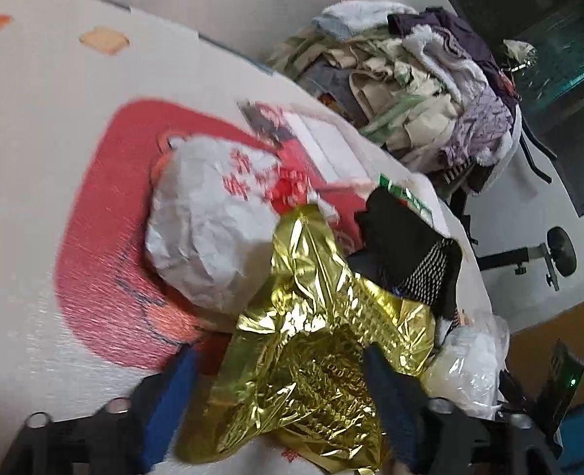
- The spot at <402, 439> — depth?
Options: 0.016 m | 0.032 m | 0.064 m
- 0.064 m
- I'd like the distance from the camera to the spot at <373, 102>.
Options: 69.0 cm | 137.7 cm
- 69.0 cm
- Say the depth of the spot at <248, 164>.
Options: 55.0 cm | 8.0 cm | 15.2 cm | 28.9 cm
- 15.2 cm
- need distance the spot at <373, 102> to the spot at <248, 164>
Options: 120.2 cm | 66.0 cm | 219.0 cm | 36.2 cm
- 66.0 cm
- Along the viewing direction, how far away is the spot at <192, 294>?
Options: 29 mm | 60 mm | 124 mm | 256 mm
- 124 mm
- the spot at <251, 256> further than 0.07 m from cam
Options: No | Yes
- Yes
